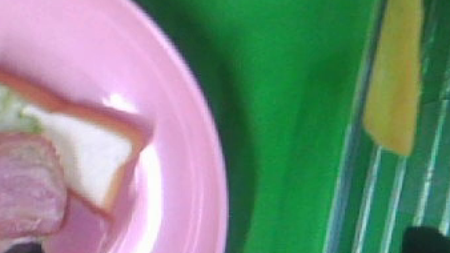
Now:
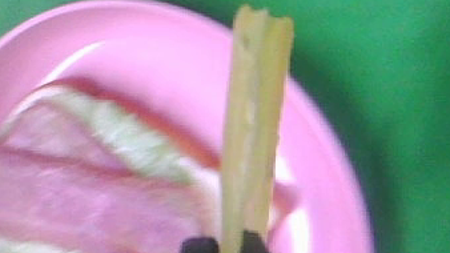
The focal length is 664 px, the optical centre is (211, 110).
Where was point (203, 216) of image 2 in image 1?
[58, 162]
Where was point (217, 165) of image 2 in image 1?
[67, 107]
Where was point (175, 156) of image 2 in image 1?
[20, 105]
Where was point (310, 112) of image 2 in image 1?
[151, 30]
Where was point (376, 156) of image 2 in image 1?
[223, 67]
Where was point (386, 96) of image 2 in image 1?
[223, 7]
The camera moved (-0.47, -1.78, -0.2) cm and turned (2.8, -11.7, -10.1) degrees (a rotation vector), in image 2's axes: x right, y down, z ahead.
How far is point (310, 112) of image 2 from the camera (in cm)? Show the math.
Match in image 1: (151, 30)
Lens distortion: small
Without the rotation = (151, 30) rotated by (-2.8, 11.7, 10.1) degrees = (299, 65)
Disparity in y = 65 - 112 = -47 px
Pixels from centre = 65 - 110 = -45 px
Depth = (focal length · move down - pixels from centre · move ahead) / disparity = (664 · (-1.78) - (-45) · (-0.2)) / (-47) = (-1181.92 - 9) / (-47) = -1190.92 / (-47) = 25.3 cm
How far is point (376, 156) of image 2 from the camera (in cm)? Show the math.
Match in image 1: (223, 67)
Lens distortion: small
Without the rotation = (223, 67) rotated by (-2.8, 11.7, 10.1) degrees = (365, 114)
Disparity in y = 114 - 156 = -42 px
Pixels from centre = 114 - 110 = 4 px
Depth = (focal length · move down - pixels from centre · move ahead) / disparity = (664 · (-1.78) - 4 · (-0.2)) / (-42) = (-1181.92 - (-0.8)) / (-42) = -1181.12 / (-42) = 28.1 cm
